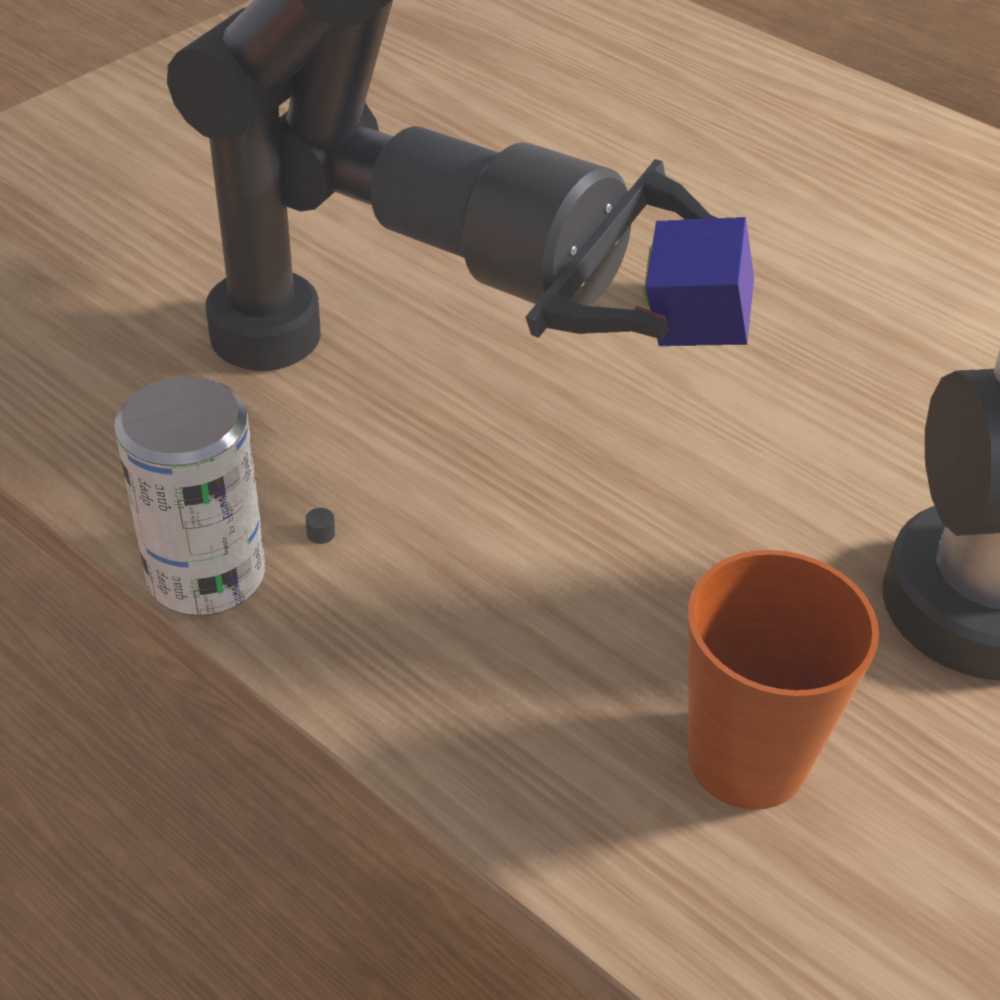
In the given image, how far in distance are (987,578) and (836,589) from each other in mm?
120

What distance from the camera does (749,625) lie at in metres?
0.737

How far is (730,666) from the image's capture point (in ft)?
2.470

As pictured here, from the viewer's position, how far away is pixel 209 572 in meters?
0.786

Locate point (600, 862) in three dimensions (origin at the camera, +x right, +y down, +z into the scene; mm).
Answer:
(48, 174, 714)

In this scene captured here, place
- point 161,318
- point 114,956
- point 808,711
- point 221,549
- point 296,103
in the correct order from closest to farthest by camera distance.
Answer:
point 808,711
point 221,549
point 296,103
point 161,318
point 114,956

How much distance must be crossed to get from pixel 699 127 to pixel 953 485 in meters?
0.529

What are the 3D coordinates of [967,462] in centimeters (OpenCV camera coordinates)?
(23.0, -1.8, 73.1)

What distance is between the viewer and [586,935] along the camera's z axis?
686 mm

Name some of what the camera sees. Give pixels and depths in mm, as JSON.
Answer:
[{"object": "cap", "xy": [320, 525], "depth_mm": 846}, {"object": "can", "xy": [192, 493], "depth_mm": 743}]

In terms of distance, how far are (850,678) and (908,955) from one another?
5.41 inches

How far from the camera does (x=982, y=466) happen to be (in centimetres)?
71.4

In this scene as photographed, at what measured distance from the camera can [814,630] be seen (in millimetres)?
726

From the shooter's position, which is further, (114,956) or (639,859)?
(114,956)

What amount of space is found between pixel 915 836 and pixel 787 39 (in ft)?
8.458

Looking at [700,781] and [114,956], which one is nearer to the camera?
[700,781]

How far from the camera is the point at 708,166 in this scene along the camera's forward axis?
1147mm

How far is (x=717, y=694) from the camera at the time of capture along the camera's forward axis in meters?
0.675
